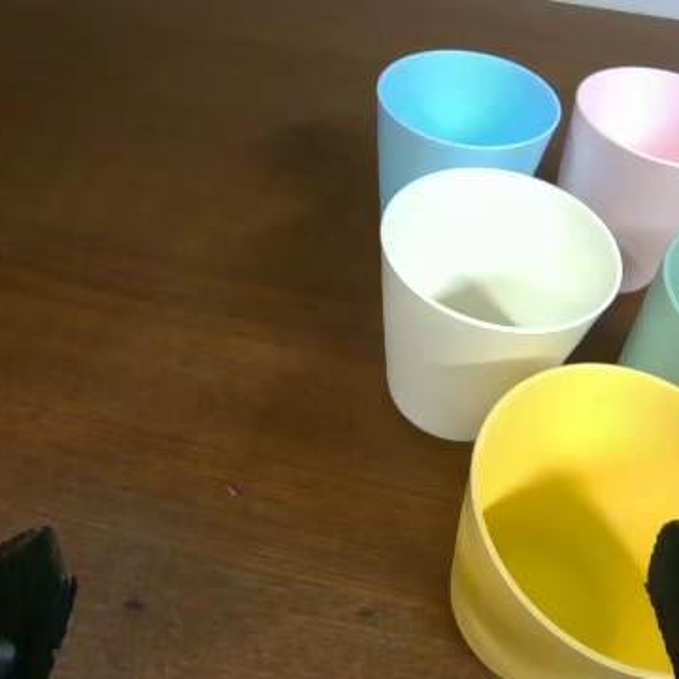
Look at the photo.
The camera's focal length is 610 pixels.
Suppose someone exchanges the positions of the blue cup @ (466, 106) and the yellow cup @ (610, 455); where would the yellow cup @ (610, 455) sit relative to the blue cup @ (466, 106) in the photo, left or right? Left.
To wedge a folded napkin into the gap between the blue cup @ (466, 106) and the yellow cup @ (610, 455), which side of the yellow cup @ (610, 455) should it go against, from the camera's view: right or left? Left.
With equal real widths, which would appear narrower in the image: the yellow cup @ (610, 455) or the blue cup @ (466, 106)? The blue cup.
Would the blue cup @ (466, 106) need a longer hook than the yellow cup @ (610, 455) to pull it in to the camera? Yes.
